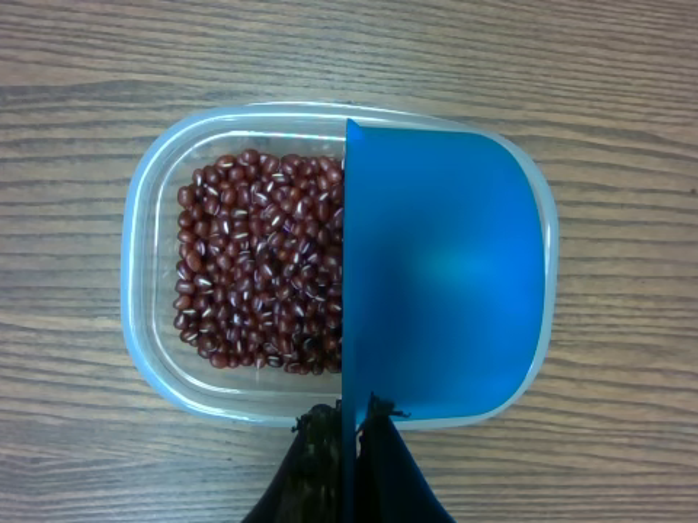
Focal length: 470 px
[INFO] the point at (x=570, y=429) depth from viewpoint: 26.0 cm.
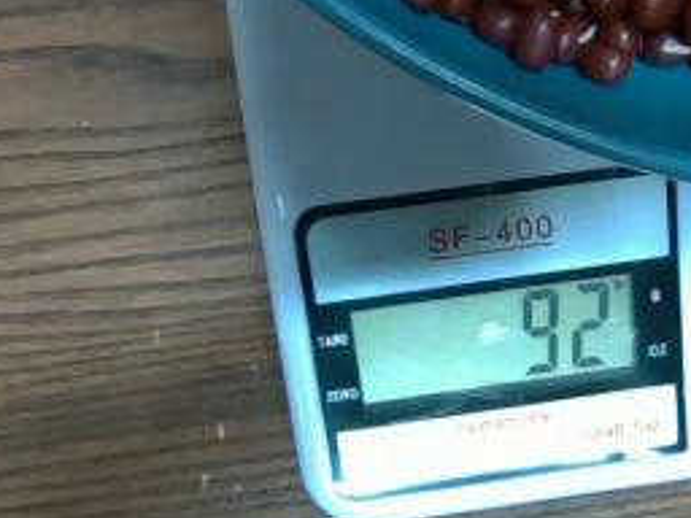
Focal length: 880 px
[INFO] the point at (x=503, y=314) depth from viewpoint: 15.9 cm.
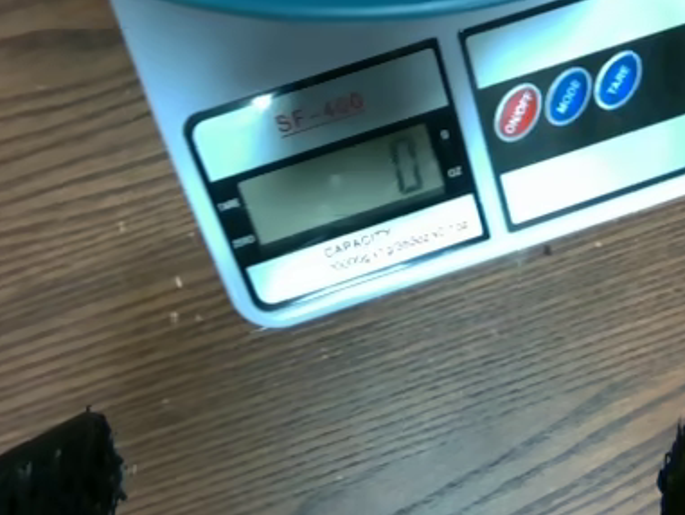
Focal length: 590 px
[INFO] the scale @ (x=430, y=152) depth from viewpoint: 15.4 cm.
